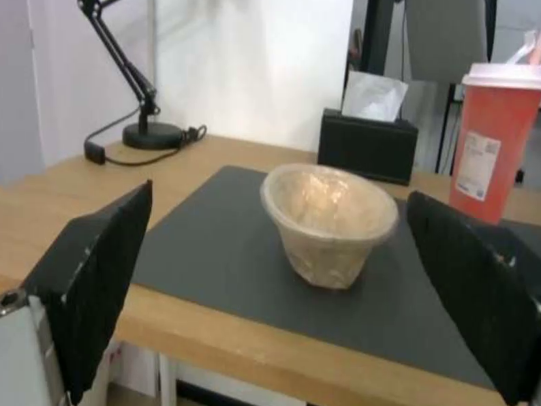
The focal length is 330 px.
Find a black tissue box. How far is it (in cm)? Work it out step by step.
Position in the image: (368, 135)
Edges: (320, 139), (413, 153)
Apparent size = √((413 − 320)² + (153 − 139)²) = 94 px
Physical size ≈ 19.3 cm
Distance from the camera = focal length × physical size / apparent size = 330 × 19.3 / 94 = 67.8 cm
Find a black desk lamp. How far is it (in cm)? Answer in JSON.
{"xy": [152, 136], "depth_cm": 76.1}
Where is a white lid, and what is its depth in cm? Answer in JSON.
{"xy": [506, 76], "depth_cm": 37.0}
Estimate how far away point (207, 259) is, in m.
0.393
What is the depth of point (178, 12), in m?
0.913
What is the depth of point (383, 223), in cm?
33.4
